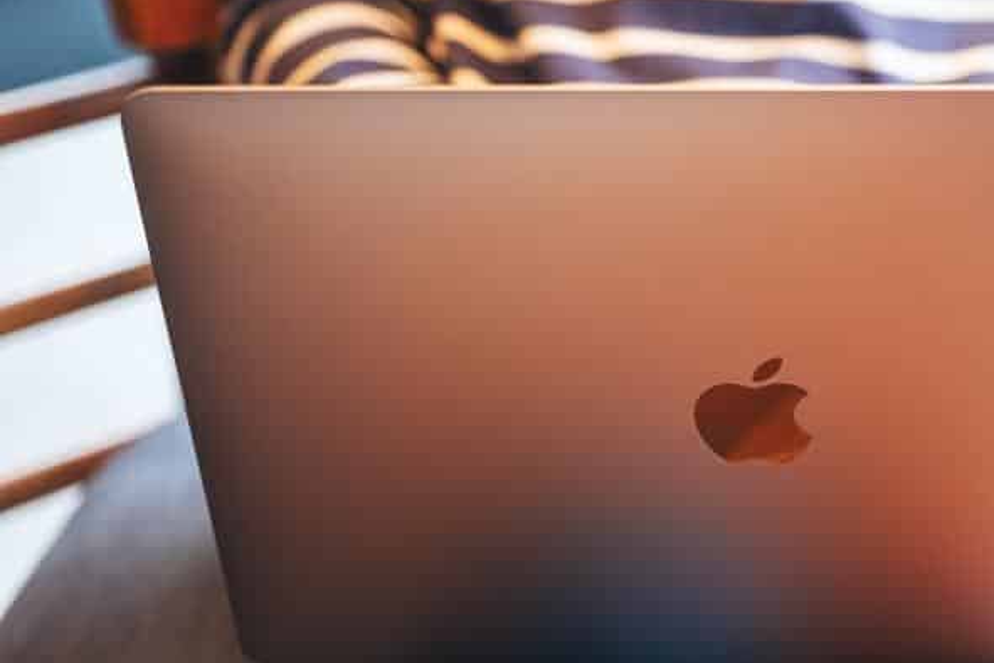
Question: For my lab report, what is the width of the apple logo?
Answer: 0.032 meters

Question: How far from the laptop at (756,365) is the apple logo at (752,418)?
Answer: 0.021 meters

